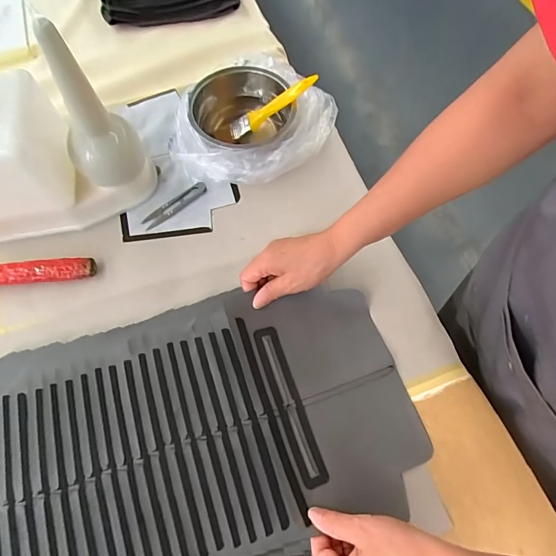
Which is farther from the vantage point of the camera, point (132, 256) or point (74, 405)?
point (132, 256)

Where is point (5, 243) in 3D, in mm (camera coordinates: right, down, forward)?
(-361, -46, 542)

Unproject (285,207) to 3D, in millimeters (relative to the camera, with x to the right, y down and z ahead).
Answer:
(12, -104, 600)

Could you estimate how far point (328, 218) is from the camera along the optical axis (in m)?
0.612

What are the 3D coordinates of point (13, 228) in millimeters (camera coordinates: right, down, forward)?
(-344, -65, 532)

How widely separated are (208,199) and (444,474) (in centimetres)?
45.3

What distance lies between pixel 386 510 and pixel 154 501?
0.240 metres

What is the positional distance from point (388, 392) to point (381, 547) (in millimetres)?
169

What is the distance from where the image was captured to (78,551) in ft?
1.355

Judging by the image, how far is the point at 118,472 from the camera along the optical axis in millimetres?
432

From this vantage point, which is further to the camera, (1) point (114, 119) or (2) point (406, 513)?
(1) point (114, 119)

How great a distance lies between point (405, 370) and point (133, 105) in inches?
22.45

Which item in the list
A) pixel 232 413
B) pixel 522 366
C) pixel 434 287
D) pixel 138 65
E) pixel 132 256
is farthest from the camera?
pixel 434 287

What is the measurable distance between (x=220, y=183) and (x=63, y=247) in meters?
0.230

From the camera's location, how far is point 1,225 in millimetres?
523

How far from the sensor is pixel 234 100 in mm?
620

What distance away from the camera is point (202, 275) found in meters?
0.545

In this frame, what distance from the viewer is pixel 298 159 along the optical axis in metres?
0.565

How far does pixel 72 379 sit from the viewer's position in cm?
48.0

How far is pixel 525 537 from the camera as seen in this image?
1.337ft

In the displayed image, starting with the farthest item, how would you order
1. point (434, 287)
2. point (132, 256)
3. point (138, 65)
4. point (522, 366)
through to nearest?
point (434, 287)
point (138, 65)
point (132, 256)
point (522, 366)

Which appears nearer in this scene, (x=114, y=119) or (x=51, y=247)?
(x=114, y=119)

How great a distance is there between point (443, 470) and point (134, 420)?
345 mm
